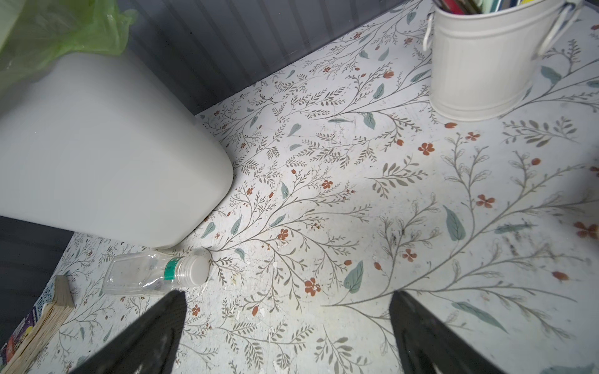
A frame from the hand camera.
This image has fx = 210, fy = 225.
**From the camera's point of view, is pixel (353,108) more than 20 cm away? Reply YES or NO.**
YES

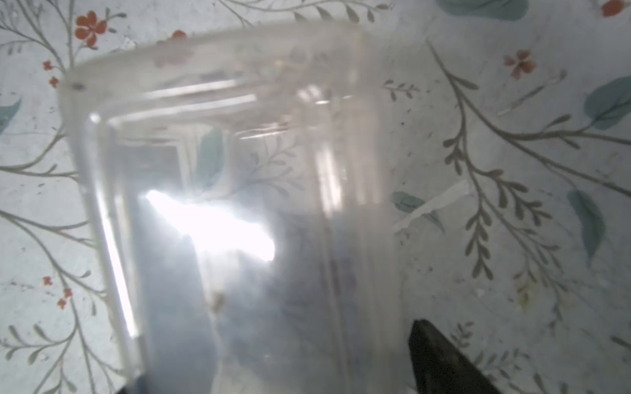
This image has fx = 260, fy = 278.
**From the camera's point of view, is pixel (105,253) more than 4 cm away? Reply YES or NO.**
YES

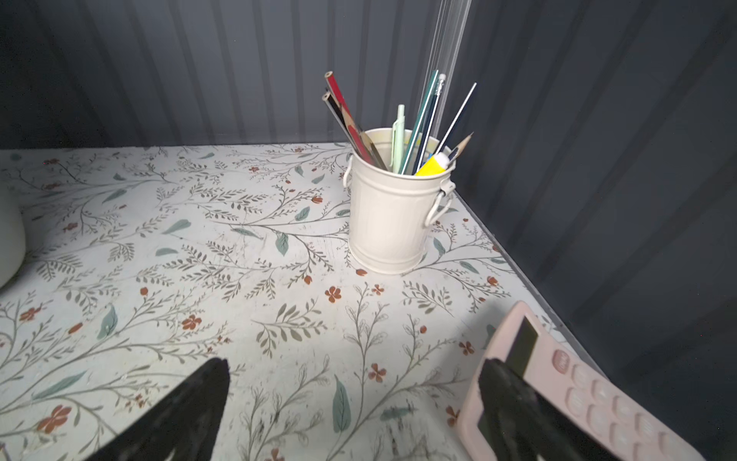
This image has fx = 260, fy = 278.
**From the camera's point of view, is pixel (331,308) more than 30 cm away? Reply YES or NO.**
NO

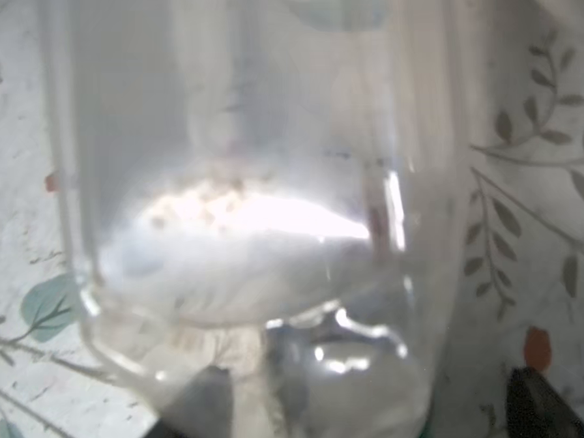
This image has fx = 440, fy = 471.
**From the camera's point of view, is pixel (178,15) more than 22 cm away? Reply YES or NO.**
NO

